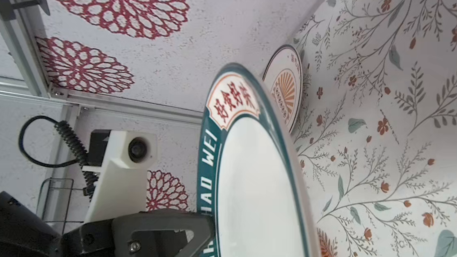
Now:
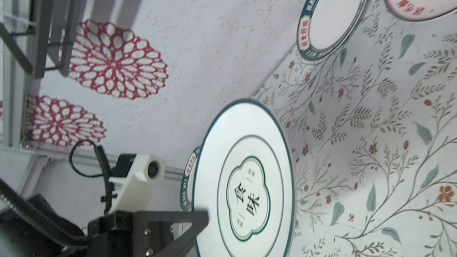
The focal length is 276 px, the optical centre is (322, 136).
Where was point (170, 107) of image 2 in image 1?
[197, 47]
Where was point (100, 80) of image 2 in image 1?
[108, 15]
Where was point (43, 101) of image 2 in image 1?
[55, 44]
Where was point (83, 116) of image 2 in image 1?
[104, 60]
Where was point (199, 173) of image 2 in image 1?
[220, 194]
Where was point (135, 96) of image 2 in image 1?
[155, 34]
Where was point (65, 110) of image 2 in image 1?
[83, 54]
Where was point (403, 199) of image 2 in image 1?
out of view
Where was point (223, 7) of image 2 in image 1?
out of view
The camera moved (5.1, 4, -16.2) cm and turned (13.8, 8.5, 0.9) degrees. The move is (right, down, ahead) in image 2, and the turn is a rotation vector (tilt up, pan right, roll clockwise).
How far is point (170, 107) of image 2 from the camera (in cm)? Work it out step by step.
Same point in image 1: (197, 47)
Lens distortion: small, but non-square pixels can throw off triangulation
Estimated depth: about 73.0 cm
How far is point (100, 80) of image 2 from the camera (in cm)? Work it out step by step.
Same point in image 1: (108, 15)
Lens distortion: small, but non-square pixels can throw off triangulation
Estimated depth: about 62.6 cm
